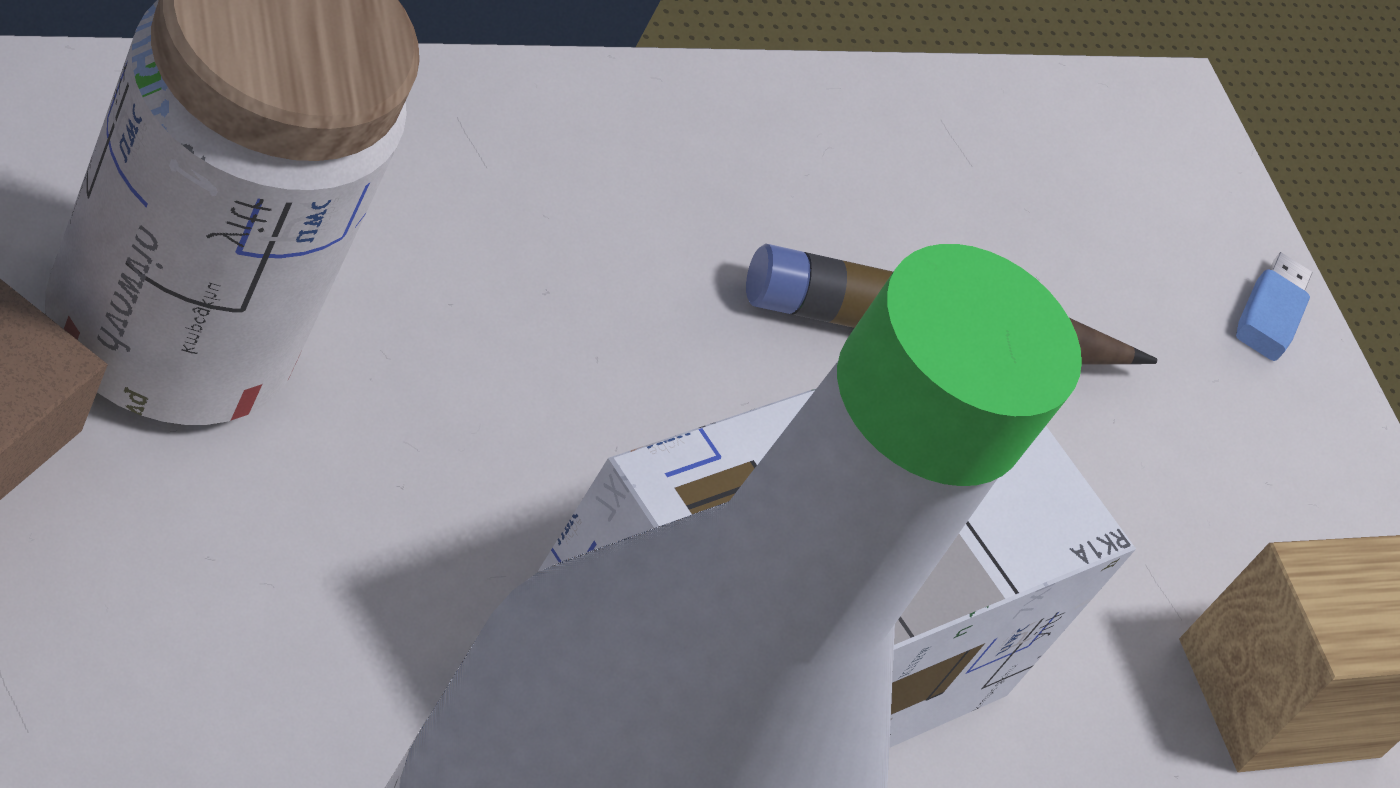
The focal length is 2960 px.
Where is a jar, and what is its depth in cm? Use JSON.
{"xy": [228, 195], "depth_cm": 65.7}
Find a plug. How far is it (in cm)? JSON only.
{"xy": [1275, 307], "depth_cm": 90.1}
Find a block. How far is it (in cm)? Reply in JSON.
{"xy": [1305, 654], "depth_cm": 76.6}
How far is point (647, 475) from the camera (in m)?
0.68
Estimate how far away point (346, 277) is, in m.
0.78
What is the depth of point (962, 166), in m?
0.90
